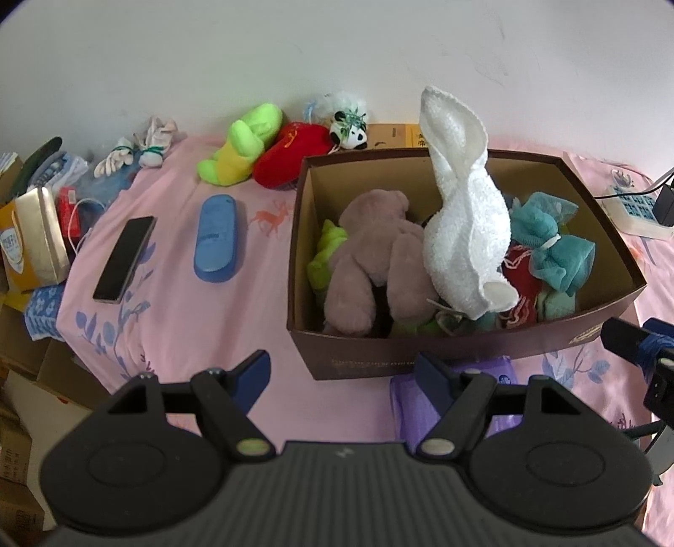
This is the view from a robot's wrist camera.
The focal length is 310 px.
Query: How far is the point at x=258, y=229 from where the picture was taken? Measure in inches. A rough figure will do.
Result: 17
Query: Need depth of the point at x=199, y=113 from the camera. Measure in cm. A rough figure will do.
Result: 55
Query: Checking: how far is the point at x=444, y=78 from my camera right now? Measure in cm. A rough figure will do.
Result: 44
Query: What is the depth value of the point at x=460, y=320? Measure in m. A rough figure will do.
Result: 0.22
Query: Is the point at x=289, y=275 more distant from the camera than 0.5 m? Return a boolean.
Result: False
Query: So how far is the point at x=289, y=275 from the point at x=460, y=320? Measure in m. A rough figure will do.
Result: 0.13
